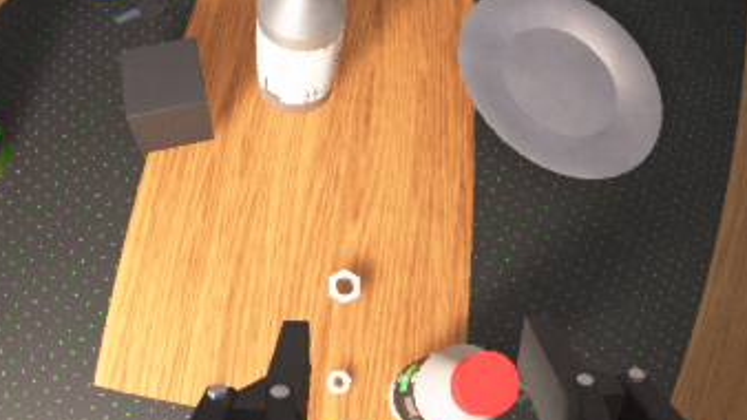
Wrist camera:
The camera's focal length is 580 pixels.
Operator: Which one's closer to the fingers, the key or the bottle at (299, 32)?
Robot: It would be the bottle.
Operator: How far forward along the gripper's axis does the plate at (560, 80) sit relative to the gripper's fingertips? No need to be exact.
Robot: 320 mm in the pointing direction.
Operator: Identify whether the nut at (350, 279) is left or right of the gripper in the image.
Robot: From what I can see, left.
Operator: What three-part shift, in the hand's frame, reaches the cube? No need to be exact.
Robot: The move is 136 mm to the left, 41 mm up and 209 mm forward.
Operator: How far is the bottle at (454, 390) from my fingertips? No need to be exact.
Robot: Estimated at 95 mm.
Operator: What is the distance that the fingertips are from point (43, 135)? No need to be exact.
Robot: 343 mm, roughly.
